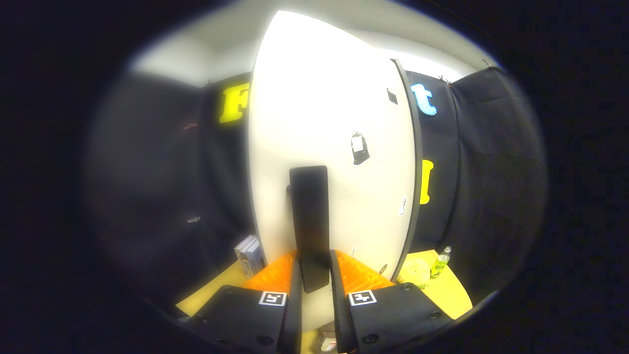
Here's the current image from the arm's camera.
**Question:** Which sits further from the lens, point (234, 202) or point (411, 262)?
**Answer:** Point (234, 202)

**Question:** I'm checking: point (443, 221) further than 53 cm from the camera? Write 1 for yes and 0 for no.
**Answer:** 1

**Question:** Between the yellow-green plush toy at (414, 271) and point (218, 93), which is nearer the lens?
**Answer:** The yellow-green plush toy at (414, 271)

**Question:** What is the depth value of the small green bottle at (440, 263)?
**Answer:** Approximately 44.7 cm

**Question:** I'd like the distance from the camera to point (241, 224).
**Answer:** Approximately 80.4 cm

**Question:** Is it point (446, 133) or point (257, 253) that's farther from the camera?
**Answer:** Point (446, 133)

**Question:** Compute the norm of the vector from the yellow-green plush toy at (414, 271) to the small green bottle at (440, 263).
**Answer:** Approximately 12.5 cm

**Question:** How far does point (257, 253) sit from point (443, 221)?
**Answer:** Approximately 125.3 cm

